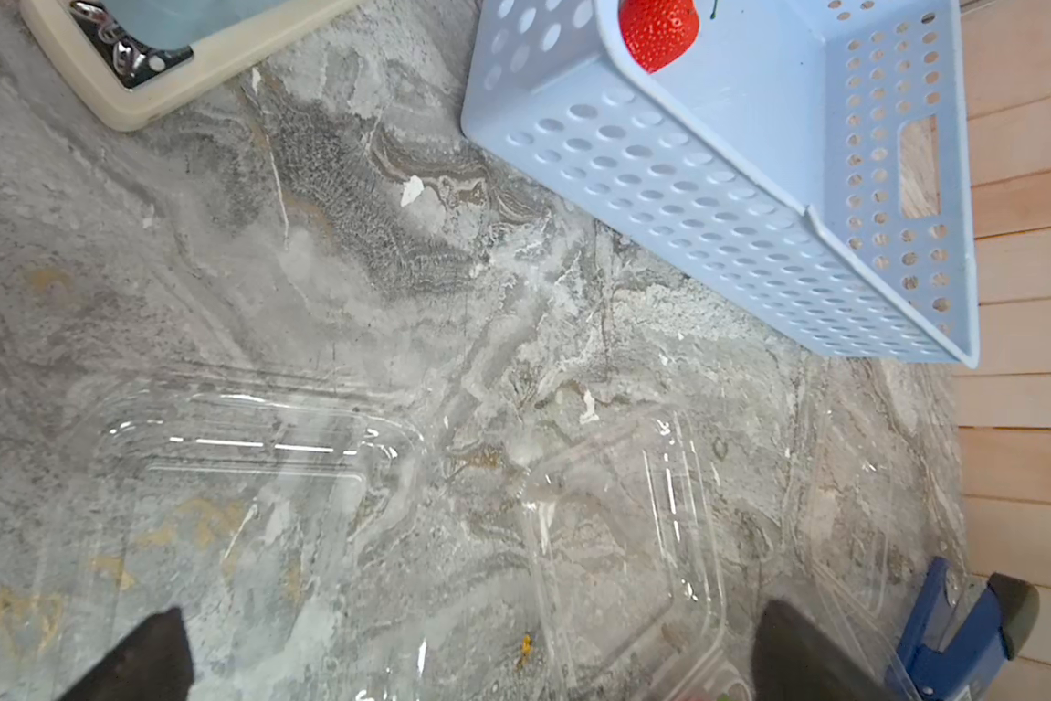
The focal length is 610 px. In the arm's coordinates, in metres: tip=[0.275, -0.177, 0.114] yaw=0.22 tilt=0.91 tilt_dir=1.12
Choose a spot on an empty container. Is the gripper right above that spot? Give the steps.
Empty container: pixel (253, 443)
Going straight down, the gripper lands at: (246, 534)
Error right in the image ≈ 0.000 m
Error up in the image ≈ 0.024 m
Image right, in the arm's axes = (cos(yaw), sin(yaw)) = (cos(0.22), sin(0.22)) = (0.976, 0.218)
Image up, in the arm's axes = (-sin(yaw), cos(yaw)) = (-0.218, 0.976)
Move = error right × image right + error up × image up = 0.000 × (0.976, 0.218) + 0.024 × (-0.218, 0.976) = (-0.005, 0.023) m
Target = tip + move = (0.275, -0.177) + (-0.005, 0.023) = (0.270, -0.154) m
Distance to move = √((-0.005)² + 0.023²) = 0.024 m
Lined up (within 0.02 m)? 0.024 ≥ 0.02, so no
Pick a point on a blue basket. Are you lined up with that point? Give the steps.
Blue basket: pixel (698, 177)
Going straight down, the gripper lands at: (246, 534)
Error right in the image ≈ 0.135 m
Error up in the image ≈ 0.109 m
Image right, in the arm's axes = (cos(yaw), sin(yaw)) = (cos(0.22), sin(0.22)) = (0.976, 0.218)
Image up, in the arm's axes = (-sin(yaw), cos(yaw)) = (-0.218, 0.976)
Move = error right × image right + error up × image up = 0.135 × (0.976, 0.218) + 0.109 × (-0.218, 0.976) = (0.108, 0.136) m
Target = tip + move = (0.275, -0.177) + (0.108, 0.136) = (0.383, -0.041) m
Distance to move = √(0.108² + 0.136²) = 0.174 m
Lined up (within 0.02 m)? 0.174 ≥ 0.02, so no
